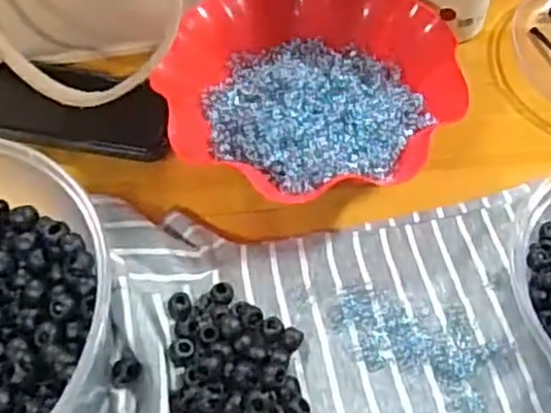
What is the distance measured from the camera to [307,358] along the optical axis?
46.0cm

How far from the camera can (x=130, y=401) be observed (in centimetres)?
45.4

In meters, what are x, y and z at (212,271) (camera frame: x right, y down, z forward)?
(-0.041, 0.043, 0.494)

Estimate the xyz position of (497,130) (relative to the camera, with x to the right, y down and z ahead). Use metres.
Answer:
(0.184, -0.062, 0.558)

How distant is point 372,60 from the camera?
574 mm

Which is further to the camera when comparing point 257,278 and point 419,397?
point 257,278

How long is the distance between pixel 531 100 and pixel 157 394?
0.370m

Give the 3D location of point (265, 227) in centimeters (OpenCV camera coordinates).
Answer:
(-0.6, 1.4, 51.3)

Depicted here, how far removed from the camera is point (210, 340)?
0.465 m

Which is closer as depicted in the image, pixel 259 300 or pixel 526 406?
pixel 526 406

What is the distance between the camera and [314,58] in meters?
0.563

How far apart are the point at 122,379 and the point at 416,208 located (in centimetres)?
22.7

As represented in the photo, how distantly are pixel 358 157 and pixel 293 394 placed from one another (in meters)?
0.161

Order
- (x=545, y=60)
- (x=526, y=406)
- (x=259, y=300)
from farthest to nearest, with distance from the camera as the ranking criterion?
(x=545, y=60) > (x=259, y=300) > (x=526, y=406)

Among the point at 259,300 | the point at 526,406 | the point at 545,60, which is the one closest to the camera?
the point at 526,406

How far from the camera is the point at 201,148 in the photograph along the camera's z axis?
0.509 metres

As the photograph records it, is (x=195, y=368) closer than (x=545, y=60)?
Yes

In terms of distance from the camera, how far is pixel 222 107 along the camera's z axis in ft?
1.773

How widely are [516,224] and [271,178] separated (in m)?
0.182

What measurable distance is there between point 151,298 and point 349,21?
10.90 inches

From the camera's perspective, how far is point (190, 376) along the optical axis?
452 millimetres

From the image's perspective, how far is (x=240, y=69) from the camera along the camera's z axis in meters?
0.578

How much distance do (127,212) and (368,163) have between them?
0.171 meters
